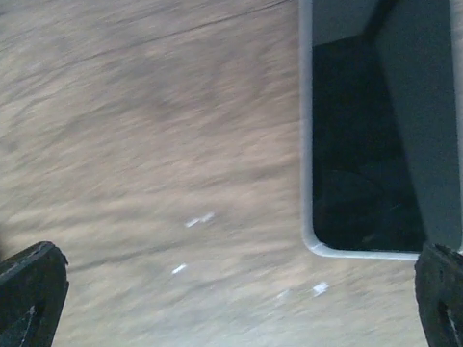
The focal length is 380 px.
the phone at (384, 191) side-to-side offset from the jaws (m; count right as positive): 0.067
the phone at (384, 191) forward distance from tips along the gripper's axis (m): 0.073
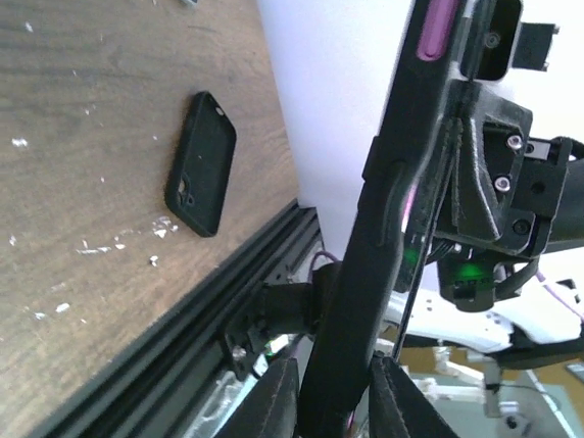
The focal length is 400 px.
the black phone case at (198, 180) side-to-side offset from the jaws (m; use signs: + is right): -0.136
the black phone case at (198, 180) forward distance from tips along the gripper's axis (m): 0.323
